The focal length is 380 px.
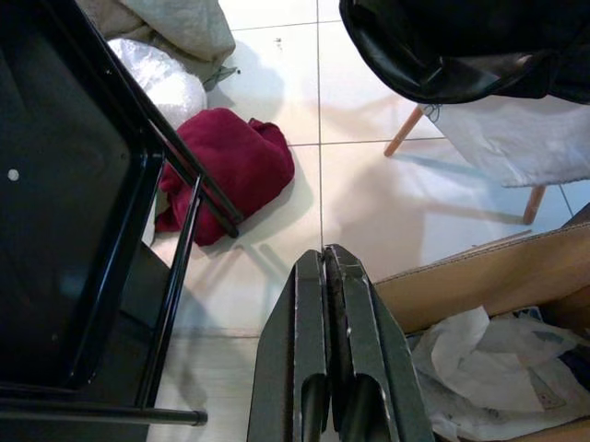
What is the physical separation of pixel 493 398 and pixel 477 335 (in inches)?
3.36

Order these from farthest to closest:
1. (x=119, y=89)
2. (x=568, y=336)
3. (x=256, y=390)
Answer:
(x=568, y=336) > (x=119, y=89) > (x=256, y=390)

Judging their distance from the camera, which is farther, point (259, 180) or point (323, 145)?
point (323, 145)

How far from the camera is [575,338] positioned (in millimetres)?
591

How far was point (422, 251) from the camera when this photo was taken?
82.2cm

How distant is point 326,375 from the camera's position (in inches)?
2.61

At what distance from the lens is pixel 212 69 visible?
3.528 ft

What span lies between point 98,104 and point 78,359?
323 millimetres

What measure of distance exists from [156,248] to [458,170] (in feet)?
2.43

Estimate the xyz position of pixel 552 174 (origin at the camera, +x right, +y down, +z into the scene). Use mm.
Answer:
(426, -74, 631)

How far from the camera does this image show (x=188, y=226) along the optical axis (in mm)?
632

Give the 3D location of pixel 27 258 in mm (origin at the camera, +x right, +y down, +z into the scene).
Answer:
(-279, 41, 388)

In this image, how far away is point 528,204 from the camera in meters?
0.79

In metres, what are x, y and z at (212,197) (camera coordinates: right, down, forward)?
(-0.172, -0.043, 0.762)

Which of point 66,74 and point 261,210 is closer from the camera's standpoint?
point 66,74

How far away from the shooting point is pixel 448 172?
2.993 feet

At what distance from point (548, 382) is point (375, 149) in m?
0.61

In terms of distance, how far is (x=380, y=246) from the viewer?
837 mm

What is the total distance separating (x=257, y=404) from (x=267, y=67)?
3.926 feet

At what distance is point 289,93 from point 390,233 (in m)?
0.52

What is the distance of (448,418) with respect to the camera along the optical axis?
1.665 ft

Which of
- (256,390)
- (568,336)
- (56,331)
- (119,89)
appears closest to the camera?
(256,390)

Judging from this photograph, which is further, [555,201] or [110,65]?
[555,201]
